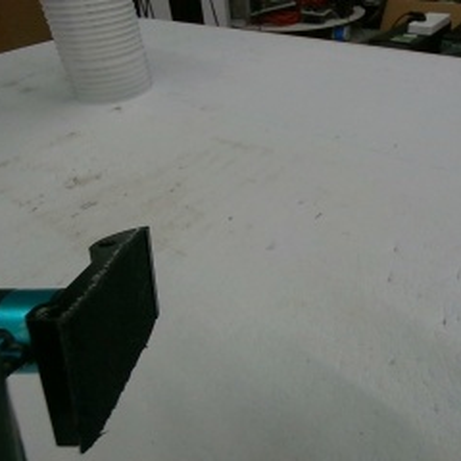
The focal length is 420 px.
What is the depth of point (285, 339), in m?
0.154
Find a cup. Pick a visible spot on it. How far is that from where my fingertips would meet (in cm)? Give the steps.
Where the fingertips would meet: at (305, 254), depth ~ 11.2 cm
Cup: at (100, 48), depth ~ 33.1 cm
Ahead = object depth - fingertip depth = 33.1 - 11.2 = 21.9 cm
Right of the fingertips ~ -14.5 cm
Down from the fingertips ~ -15.1 cm
Total distance = sqrt(ahead**2 + right**2 + down**2) = sqrt(21.9**2 + (-14.5)**2 + (-15.1)**2) = 30.3 cm
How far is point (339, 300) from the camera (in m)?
0.166
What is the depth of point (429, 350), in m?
0.146
